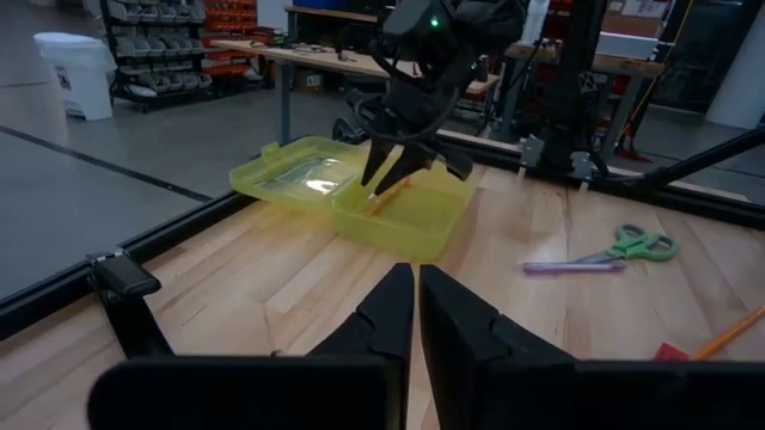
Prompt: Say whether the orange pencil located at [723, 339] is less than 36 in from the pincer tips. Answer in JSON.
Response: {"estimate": true}

